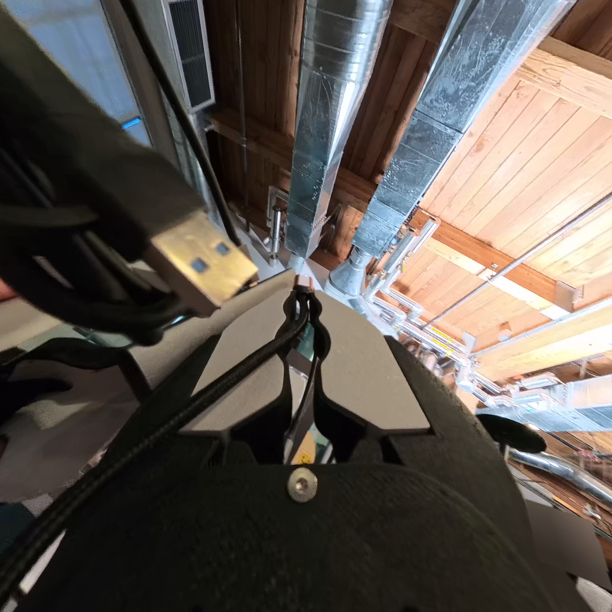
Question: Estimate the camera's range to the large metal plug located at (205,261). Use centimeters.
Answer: Approximately 7.2cm.

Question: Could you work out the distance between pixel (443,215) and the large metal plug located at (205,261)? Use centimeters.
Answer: Somewhere around 289.3cm.

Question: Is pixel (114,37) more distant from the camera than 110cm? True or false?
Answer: true

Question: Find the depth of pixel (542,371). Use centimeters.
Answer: Close to 287.7cm.

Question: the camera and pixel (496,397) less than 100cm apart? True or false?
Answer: false

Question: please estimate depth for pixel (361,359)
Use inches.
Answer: Pixel (361,359) sits about 3.3in away.

